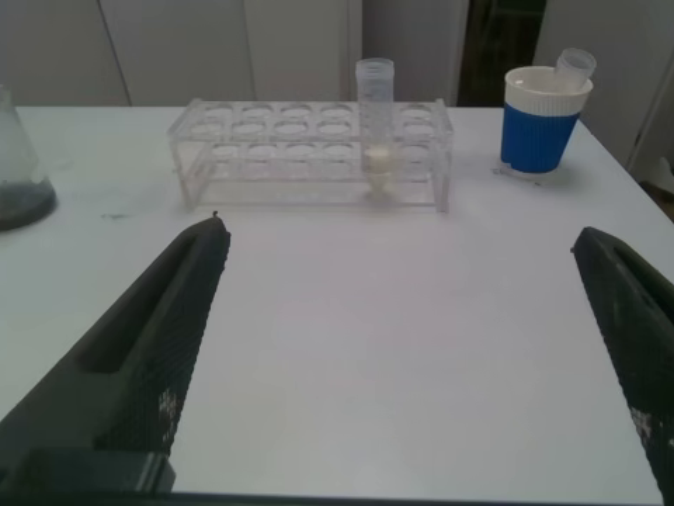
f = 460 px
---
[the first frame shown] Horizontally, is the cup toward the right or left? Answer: right
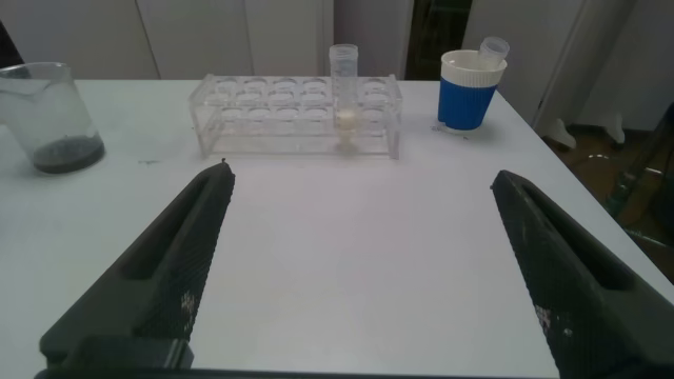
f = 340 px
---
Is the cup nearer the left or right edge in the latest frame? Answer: right
